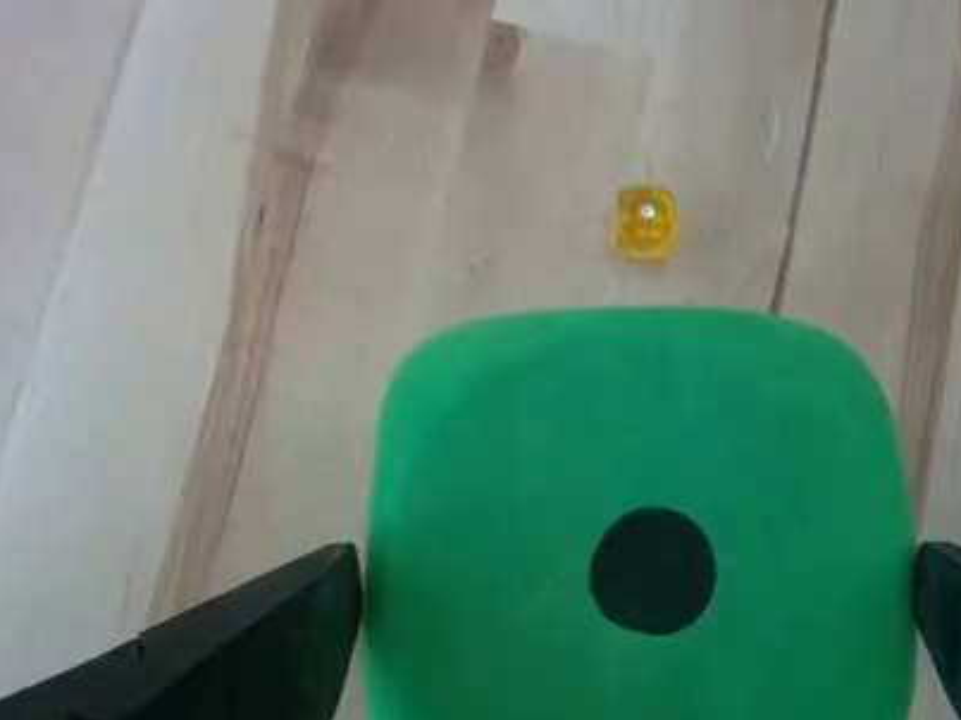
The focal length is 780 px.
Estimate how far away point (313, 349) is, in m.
0.187
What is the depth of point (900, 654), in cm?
10.6
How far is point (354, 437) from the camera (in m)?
0.185
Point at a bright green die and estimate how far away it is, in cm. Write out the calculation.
Pixel: (637, 573)
Endpoints: (368, 584), (907, 584)
Apparent size = 907 - 368 = 539 px
True size ~ 7.4 cm
Depth = focal length * true size / apparent size = 780 * 7.4 / 539 = 10.7 cm
